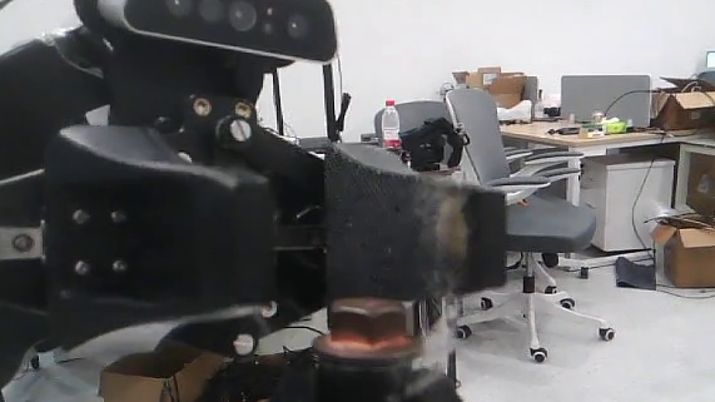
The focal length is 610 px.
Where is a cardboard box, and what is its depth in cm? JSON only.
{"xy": [689, 251], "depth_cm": 306.7}
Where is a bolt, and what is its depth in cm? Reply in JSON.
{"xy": [202, 107], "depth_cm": 18.2}
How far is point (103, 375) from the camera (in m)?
2.083
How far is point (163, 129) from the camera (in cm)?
18.0
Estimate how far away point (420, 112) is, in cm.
324.8
